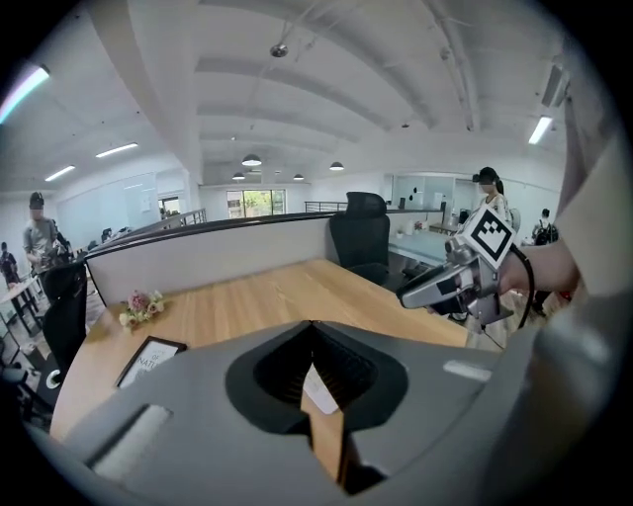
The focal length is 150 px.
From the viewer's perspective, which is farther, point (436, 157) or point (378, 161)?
point (378, 161)

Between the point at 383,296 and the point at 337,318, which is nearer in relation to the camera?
the point at 337,318

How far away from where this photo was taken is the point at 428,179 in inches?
161.55

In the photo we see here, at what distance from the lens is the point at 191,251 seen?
539mm

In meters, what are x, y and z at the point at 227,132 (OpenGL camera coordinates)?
(-2.597, 3.614, -3.427)

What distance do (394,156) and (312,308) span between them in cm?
571.1

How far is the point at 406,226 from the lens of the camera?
154.0 cm

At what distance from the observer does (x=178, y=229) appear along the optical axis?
53.2cm

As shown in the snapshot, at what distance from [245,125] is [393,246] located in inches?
193.73

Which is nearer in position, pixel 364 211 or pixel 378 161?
pixel 364 211

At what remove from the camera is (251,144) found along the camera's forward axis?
170.84 inches

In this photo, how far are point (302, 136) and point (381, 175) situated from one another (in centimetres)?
310.5

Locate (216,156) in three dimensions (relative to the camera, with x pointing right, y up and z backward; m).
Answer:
(-3.696, 3.620, -4.484)

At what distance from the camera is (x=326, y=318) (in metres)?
0.447

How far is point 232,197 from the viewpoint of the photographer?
522.9 centimetres

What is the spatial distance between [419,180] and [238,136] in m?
6.250

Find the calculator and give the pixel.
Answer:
(318, 391)

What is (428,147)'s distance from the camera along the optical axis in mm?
3286
